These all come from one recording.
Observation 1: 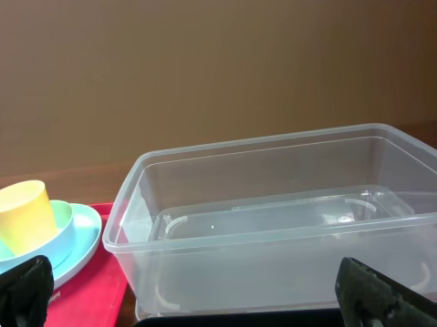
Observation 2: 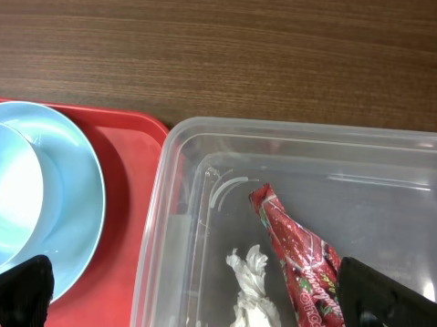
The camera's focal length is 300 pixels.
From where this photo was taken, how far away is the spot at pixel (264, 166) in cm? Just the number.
24.6
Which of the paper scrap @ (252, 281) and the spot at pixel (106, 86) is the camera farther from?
spot at pixel (106, 86)
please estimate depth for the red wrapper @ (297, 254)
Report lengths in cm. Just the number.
22.1
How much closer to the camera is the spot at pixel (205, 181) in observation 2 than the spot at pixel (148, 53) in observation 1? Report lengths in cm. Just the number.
29.2
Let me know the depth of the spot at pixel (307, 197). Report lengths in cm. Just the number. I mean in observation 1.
41.3
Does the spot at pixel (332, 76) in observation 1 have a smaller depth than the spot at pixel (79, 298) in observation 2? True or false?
False
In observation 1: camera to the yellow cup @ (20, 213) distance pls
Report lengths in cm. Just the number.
32.2
